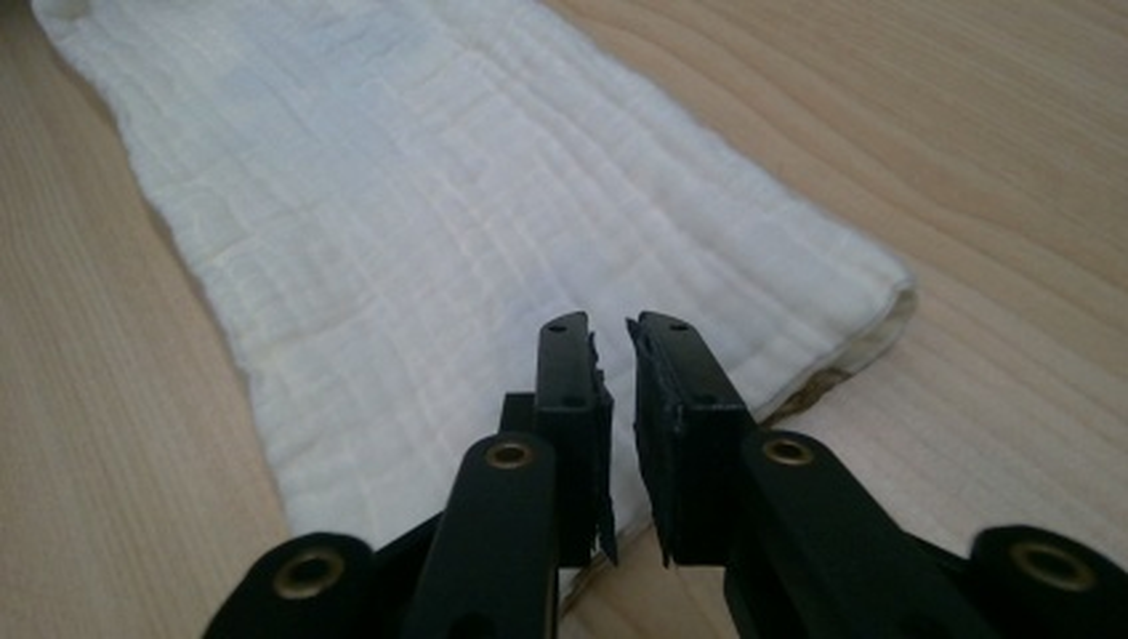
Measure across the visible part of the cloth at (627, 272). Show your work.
True size ≈ 19.2 cm
Opposite edges: (192, 272), (908, 272)
Size in pixels = 908 - 192 = 716 px
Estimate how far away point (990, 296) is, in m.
0.14
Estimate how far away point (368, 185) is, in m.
0.18
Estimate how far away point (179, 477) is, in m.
0.14
